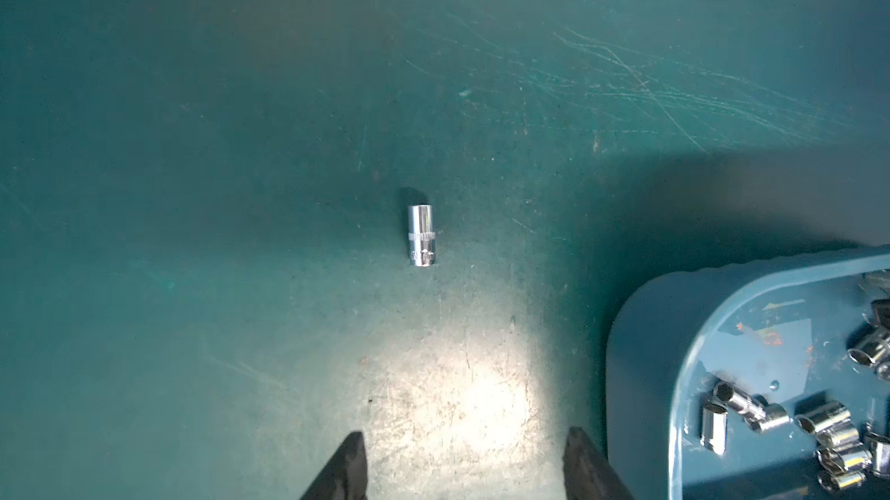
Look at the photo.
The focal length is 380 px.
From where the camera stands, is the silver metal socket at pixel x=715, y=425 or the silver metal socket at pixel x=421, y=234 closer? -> I'd say the silver metal socket at pixel x=421, y=234.
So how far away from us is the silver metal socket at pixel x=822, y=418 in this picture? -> Roughly 22.4 centimeters.
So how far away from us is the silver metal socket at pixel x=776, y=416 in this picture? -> The silver metal socket at pixel x=776, y=416 sits about 21.8 centimeters away.
